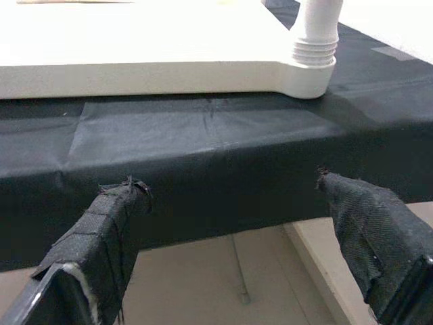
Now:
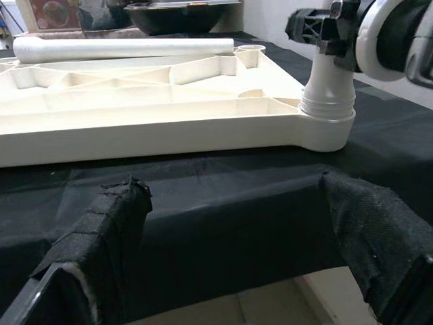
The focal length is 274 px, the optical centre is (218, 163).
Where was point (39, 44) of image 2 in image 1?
out of view
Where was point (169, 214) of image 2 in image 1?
[175, 155]
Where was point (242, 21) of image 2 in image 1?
out of view
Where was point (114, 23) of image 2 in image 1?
out of view
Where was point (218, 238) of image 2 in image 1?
[221, 181]
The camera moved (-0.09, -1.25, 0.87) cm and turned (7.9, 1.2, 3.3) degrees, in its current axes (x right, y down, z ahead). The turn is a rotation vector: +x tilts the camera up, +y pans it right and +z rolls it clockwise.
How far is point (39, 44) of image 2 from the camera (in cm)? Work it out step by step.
In image 1: out of view, so can't triangulate
Depth by eye ≈ 45.0 cm
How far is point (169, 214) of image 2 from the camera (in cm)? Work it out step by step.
In image 1: (175, 155)
Lens distortion: small
Corrected for the turn = (175, 155) rotated by (-7.9, -1.2, -3.3) degrees = (170, 196)
Shift in y = 196 - 214 = -18 px
Pixels from centre = 196 - 163 = 33 px
Depth = (focal length · move down - pixels from centre · move ahead) / shift = (274 · (-1.25) - 33 · 0.87) / (-18) = (-342.5 - 28.71) / (-18) = -371.21 / (-18) = 20.6 cm
